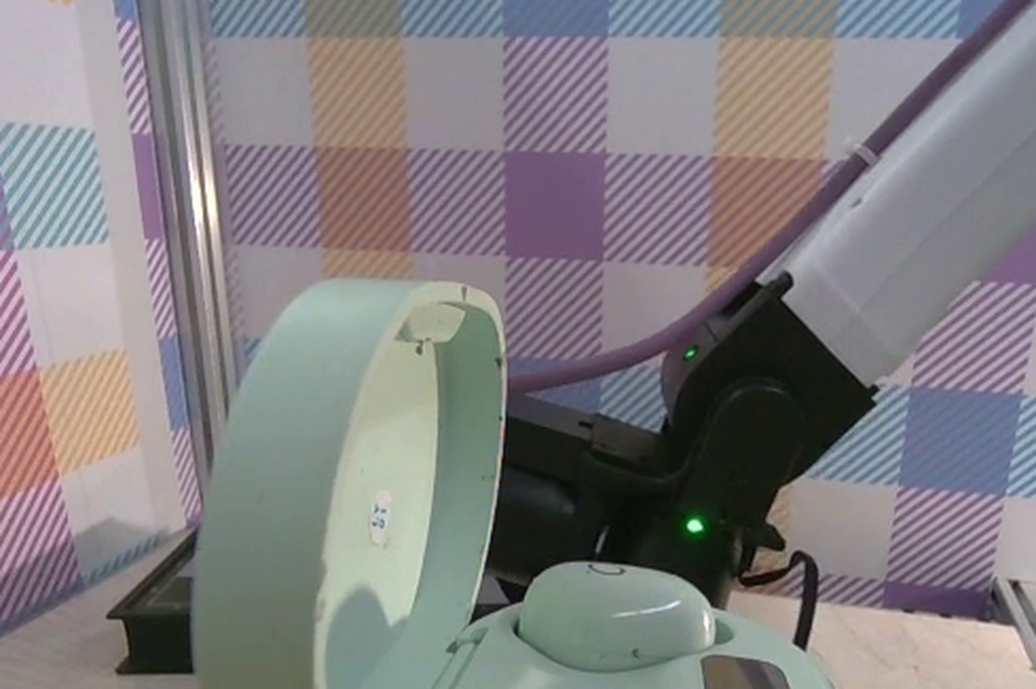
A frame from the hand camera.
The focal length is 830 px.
Which way does the earbud @ <593, 616> slide in the picture if it's pulled away from the lid, right or left? Answer: right
Pulled directly away from the camera, would the earbud @ <593, 616> lead the way ahead of the lid? Answer: yes
Would denying that the earbud @ <593, 616> is to the left of the lid be a mistake? Answer: no
